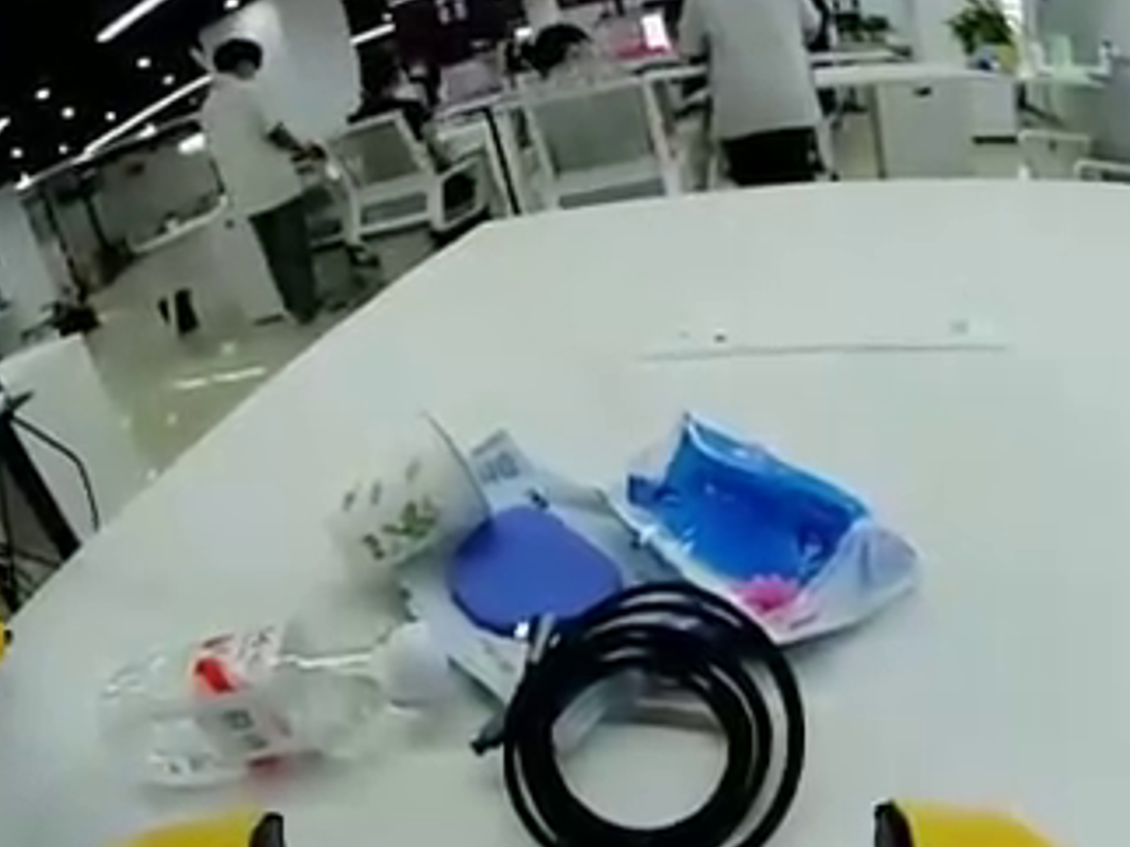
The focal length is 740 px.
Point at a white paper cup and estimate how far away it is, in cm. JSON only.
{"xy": [418, 502], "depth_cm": 38.0}
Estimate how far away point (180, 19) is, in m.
4.379
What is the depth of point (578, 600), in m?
0.349
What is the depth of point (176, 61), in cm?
455.7
